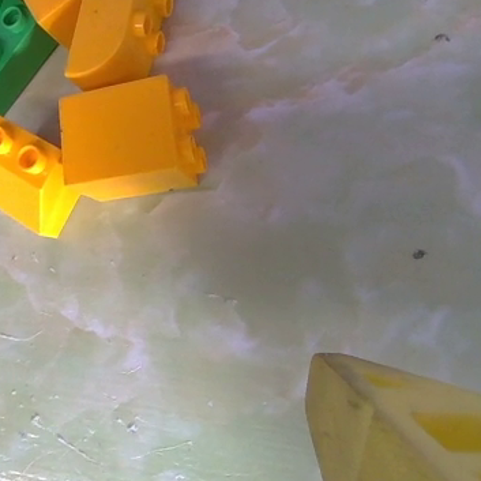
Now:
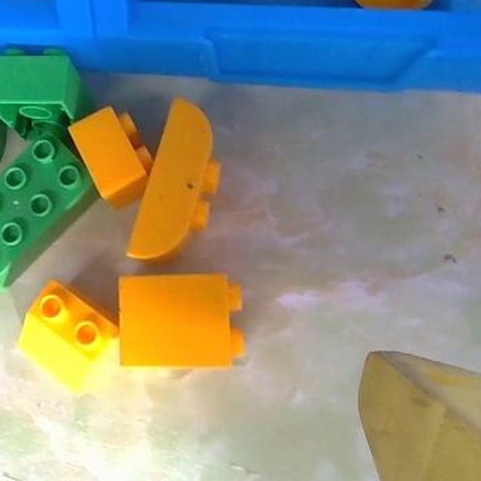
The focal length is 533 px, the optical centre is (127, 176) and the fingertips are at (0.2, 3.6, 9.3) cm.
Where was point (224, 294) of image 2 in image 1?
[164, 95]
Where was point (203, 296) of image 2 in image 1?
[142, 100]
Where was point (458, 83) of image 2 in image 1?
out of view
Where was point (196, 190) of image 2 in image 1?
out of view
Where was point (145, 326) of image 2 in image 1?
[85, 141]
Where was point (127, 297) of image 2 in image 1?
[67, 116]
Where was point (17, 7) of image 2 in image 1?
out of view
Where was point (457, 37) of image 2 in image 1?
out of view
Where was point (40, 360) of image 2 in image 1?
out of view
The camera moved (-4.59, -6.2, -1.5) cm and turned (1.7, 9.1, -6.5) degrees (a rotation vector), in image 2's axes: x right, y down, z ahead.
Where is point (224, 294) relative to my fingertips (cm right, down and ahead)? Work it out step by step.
Same point in image 1: (164, 95)
Lens distortion: small
Corrected for the turn = (164, 95) rotated by (-1.7, -9.1, 6.5) degrees = (87, 111)
Disparity in y = 111 − 294 = -183 px
Pixels from centre = 111 − 176 = -65 px
Depth = (focal length × move down − pixels from centre × move ahead) ÷ disparity = (533 × (-6.2) − (-65) × (-1.5)) ÷ (-183) = (-3304.6 − 97.5) ÷ (-183) = -3402.1 ÷ (-183) = 18.6 cm
Right of the camera = (x − centre x) × depth ÷ focal length = (224 − 127) × 18.6 ÷ 533 = 3.4 cm
Down from the camera = (y − centre y) × depth ÷ focal length = (294 − 176) × 18.6 ÷ 533 = 4.1 cm
From the fingertips = (right, down, depth) − fingertips = (3.4, 4.1, 18.6) − (0.2, 3.6, 9.3) = (3.2, 0.5, 9.3) cm
Between the fingers? no
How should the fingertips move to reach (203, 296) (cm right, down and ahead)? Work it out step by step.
Same point in image 1: (142, 100)
Lens distortion: small
Corrected for the turn = (142, 100) rotated by (-1.7, -9.1, 6.5) degrees = (65, 113)
Disparity in y = 113 − 296 = -183 px
Pixels from centre = 113 − 176 = -63 px
Depth = (focal length × move down − pixels from centre × move ahead) ÷ disparity = (533 × (-6.2) − (-63) × (-1.5)) ÷ (-183) = (-3304.6 − 94.5) ÷ (-183) = -3399.1 ÷ (-183) = 18.6 cm
Right of the camera = (x − centre x) × depth ÷ focal length = (203 − 127) × 18.6 ÷ 533 = 2.7 cm
Down from the camera = (y − centre y) × depth ÷ focal length = (296 − 176) × 18.6 ÷ 533 = 4.2 cm
From the fingertips = (right, down, depth) − fingertips = (2.7, 4.2, 18.6) − (0.2, 3.6, 9.3) = (2.5, 0.6, 9.3) cm
Between the fingers? no
